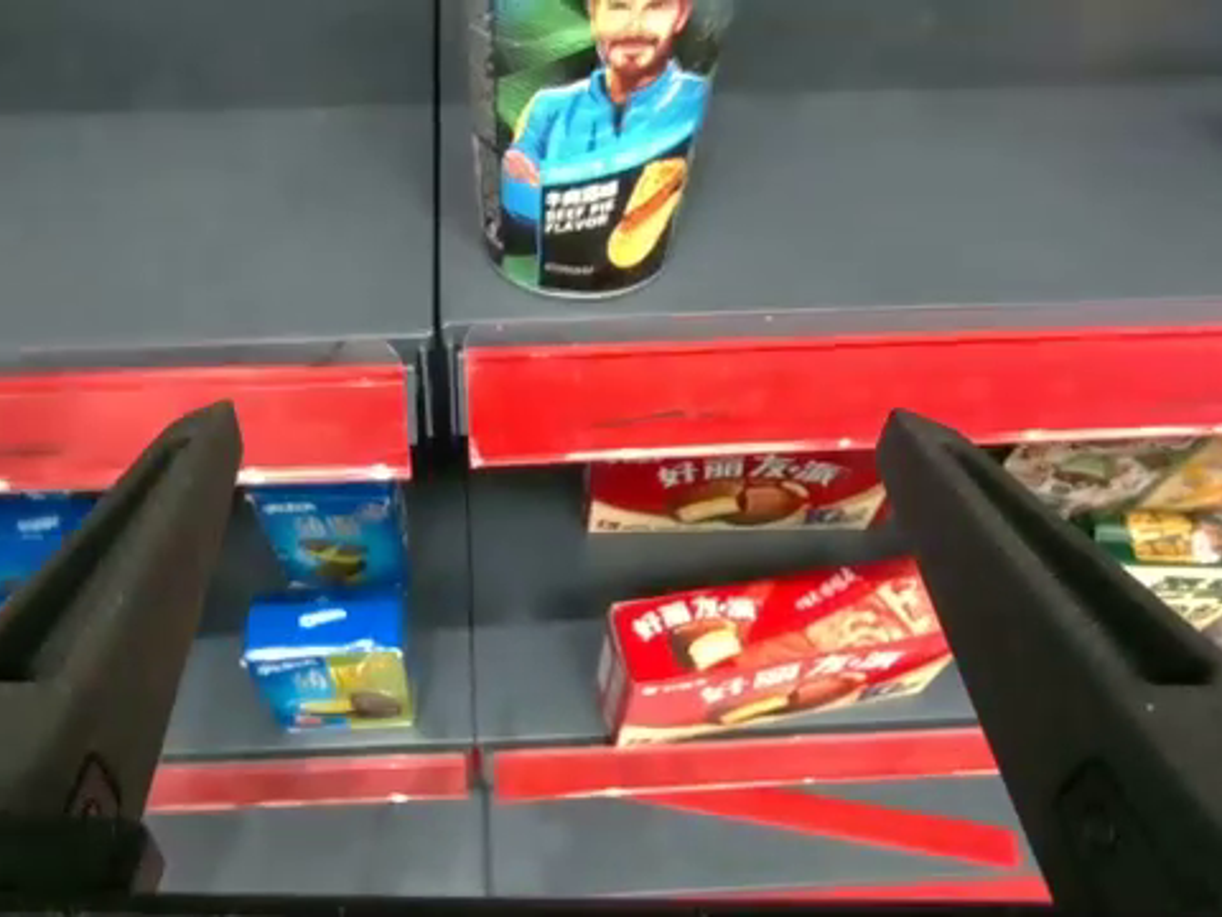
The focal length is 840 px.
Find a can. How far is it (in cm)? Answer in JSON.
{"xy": [591, 67], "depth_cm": 24.0}
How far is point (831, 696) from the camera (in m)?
0.595
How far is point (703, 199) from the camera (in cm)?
32.2
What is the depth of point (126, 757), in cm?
8.5
